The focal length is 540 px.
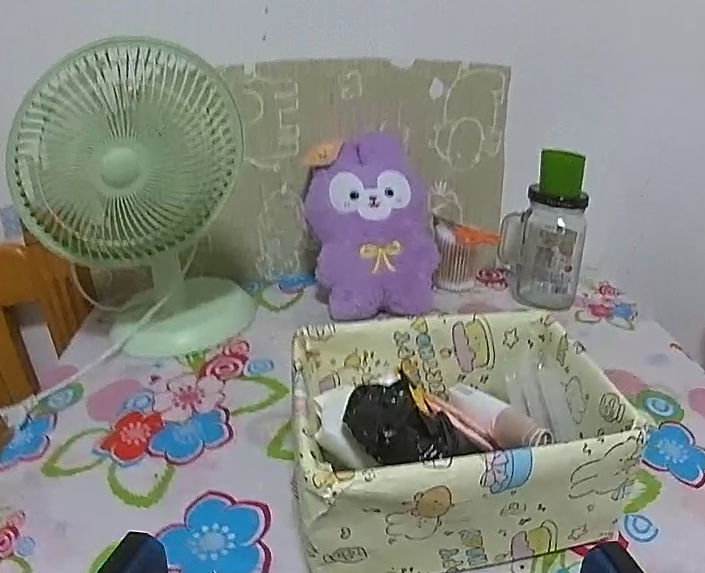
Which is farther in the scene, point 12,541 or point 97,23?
point 97,23

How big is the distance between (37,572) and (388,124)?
0.598 m

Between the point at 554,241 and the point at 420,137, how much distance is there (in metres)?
0.213

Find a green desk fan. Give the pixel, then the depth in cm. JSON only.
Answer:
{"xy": [129, 182], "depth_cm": 42.0}

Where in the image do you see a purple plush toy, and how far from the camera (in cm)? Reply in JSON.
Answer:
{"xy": [373, 234], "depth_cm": 58.1}

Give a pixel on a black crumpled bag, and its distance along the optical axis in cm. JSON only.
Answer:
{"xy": [390, 430], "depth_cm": 27.8}

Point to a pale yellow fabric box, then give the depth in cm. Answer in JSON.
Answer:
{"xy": [451, 522], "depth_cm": 25.6}

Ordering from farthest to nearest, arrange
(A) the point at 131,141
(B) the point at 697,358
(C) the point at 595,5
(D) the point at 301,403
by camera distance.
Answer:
(B) the point at 697,358 → (C) the point at 595,5 → (A) the point at 131,141 → (D) the point at 301,403

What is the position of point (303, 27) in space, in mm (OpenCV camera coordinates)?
(-59, -317, 594)

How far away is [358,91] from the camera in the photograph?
0.633 metres

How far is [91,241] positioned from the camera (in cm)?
44.4

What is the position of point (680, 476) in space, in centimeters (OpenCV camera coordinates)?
(26.1, 14.0, 34.7)

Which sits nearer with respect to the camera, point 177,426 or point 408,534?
point 408,534

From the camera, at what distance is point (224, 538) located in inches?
12.58

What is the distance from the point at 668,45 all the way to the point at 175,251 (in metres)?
0.709

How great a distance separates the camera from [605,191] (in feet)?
2.324

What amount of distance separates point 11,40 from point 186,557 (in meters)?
0.652

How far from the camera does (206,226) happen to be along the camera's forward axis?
49.6 cm

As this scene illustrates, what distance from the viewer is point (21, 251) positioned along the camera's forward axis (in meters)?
0.611

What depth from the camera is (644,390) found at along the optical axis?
459mm

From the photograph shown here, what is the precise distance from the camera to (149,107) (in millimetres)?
411
